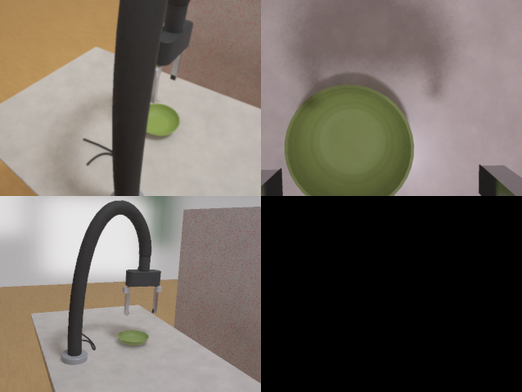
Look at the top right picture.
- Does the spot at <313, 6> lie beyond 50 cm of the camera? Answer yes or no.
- no
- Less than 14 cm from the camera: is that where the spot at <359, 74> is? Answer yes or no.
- no
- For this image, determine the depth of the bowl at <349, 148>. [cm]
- 23.0 cm, roughly.
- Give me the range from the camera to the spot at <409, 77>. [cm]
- The camera is 22.9 cm from the spot at <409, 77>.
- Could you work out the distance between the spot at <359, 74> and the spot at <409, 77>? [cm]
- ~5.4 cm
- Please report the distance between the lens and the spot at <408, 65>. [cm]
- Somewhere near 22.7 cm.
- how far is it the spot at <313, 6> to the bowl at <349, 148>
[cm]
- ~15.6 cm
